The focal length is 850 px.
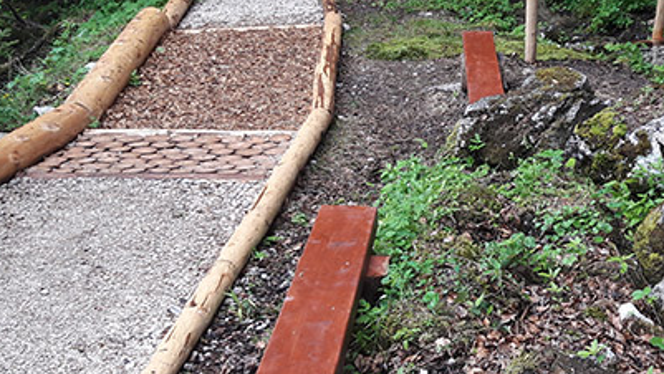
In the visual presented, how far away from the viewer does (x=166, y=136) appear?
8293mm

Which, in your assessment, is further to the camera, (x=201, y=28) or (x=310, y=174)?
(x=201, y=28)

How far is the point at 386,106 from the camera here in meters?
8.92

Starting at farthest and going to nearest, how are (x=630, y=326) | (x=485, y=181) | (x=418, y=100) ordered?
(x=418, y=100) > (x=485, y=181) > (x=630, y=326)

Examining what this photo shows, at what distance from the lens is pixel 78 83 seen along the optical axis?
31.6ft

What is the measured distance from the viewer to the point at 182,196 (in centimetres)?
682

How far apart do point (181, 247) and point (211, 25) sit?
6.61 meters

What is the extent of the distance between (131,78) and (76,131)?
156 centimetres

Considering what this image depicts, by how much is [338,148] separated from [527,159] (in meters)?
2.08

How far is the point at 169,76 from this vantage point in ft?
32.8

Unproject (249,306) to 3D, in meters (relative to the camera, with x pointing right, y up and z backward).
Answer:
(-0.48, -0.73, -5.30)

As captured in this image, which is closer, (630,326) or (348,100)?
(630,326)

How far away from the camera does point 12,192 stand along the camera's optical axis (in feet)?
23.4

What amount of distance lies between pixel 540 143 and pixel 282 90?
380 cm

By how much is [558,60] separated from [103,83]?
4.97 m

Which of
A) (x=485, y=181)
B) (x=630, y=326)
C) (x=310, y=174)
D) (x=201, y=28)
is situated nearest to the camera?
(x=630, y=326)

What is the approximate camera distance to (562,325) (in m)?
4.23

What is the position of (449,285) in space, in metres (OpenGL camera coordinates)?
(0.66, -0.55, -4.69)

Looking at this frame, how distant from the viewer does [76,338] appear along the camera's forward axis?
5.12 m

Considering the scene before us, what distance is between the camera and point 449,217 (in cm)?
538

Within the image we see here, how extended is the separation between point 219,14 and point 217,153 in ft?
17.8

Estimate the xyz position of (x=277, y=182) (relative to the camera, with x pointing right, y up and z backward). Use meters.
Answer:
(-0.40, 0.03, -6.68)

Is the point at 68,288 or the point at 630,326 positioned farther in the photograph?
the point at 68,288
